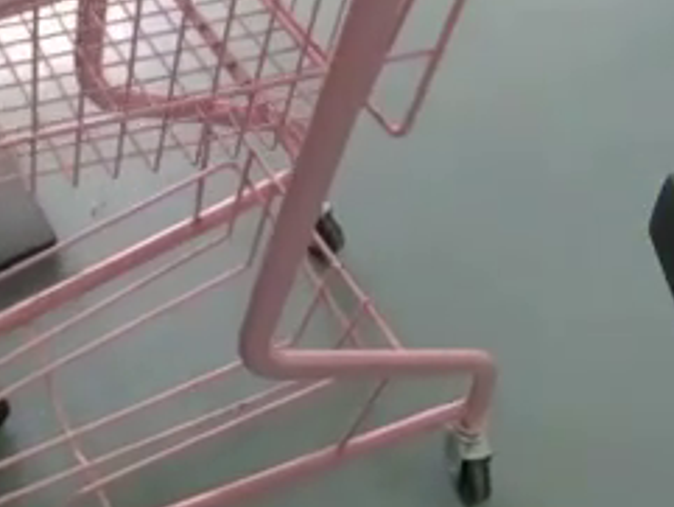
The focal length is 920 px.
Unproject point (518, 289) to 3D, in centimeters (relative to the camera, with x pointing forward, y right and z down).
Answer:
(128.1, 23.8, 4.8)

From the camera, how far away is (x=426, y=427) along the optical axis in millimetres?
992

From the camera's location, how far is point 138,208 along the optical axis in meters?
1.24

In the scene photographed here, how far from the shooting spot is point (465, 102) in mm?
1501

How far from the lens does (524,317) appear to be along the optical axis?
1.25 meters

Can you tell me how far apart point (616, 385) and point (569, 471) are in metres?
0.14

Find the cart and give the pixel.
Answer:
[174, 152]

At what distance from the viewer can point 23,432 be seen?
1023mm

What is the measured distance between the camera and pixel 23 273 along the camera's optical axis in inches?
48.67

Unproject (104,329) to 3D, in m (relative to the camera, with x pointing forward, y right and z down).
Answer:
(1.134, -0.294, 0.095)

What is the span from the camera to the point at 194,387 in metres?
1.07

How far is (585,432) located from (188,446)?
479 millimetres

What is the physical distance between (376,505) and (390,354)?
31.1cm

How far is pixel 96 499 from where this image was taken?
98.3 cm

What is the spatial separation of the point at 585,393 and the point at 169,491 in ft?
1.74
